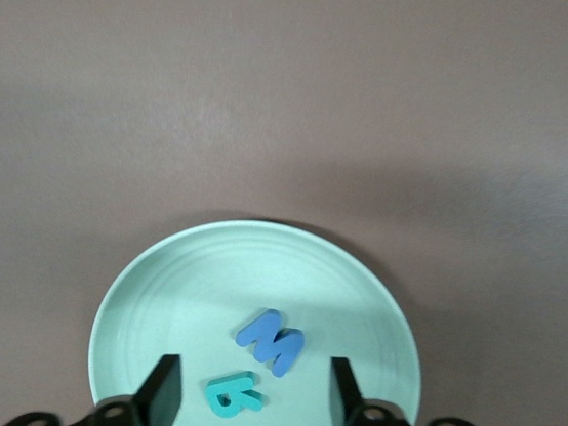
Prompt: left or right: which way should the mint green plate at (185, 294) move to be centred horizontally in the shot?
A. left
B. right
Response: B. right

Prompt: right or left: gripper position relative to the teal letter at (232, 394) in the photo?
A. right
B. left
Response: A. right

Prompt: To get to the mint green plate at (185, 294), what vertical direction in the photo does the teal letter at (232, 394) need to move in?
A. down
B. up
Response: B. up

